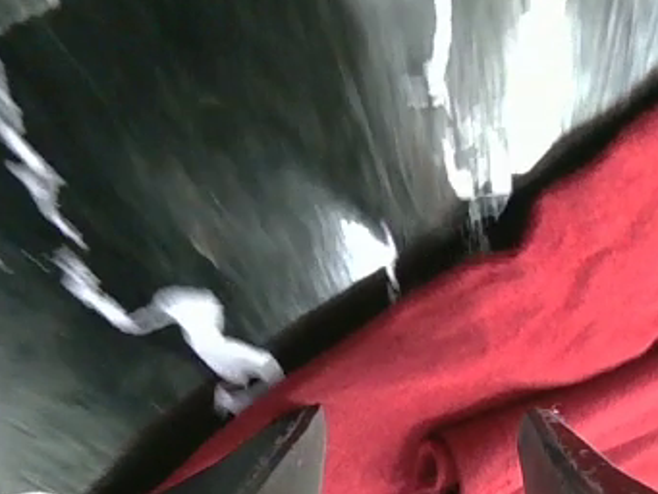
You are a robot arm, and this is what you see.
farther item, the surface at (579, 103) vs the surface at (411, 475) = surface at (411, 475)
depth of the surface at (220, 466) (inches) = 4.1
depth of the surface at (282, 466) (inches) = 4.4
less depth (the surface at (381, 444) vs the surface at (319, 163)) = surface at (319, 163)
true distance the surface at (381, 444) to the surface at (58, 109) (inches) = 4.6
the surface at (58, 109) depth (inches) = 3.2
